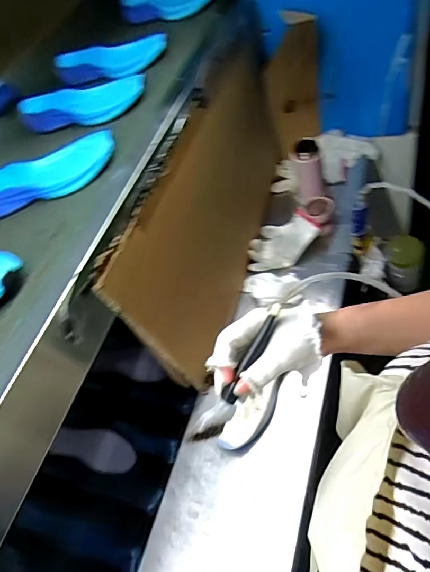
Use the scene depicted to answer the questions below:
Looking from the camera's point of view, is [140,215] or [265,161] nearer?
[140,215]

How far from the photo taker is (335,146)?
1091 mm

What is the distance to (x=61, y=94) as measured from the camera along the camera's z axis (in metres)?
0.733

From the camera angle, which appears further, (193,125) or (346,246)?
(346,246)

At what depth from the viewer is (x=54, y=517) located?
0.791 metres

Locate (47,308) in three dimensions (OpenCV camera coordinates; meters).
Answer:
(-0.190, 0.025, 0.456)

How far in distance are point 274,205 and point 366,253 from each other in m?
0.291

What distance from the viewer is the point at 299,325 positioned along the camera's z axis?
15.61 inches

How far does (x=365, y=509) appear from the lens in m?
0.260

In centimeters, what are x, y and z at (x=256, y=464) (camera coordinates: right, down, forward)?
(7.1, 31.0, 69.9)

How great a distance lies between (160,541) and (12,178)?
63.0 cm

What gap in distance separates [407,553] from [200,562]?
19.51 inches

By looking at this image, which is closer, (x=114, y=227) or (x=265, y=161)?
(x=114, y=227)

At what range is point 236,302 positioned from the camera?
0.913m

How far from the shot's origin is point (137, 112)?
661mm

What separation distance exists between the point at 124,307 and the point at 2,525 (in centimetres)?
46.0

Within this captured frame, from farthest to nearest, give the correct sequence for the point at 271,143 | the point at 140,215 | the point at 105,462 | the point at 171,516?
the point at 271,143 → the point at 105,462 → the point at 171,516 → the point at 140,215

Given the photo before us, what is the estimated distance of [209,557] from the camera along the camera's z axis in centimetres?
63.6

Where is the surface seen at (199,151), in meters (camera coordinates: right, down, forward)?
(-0.031, -0.279, 0.834)

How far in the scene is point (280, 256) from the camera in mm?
952

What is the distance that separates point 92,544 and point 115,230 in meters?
0.613

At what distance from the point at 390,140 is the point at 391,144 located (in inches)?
0.66

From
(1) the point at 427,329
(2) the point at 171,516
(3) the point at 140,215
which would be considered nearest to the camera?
(1) the point at 427,329
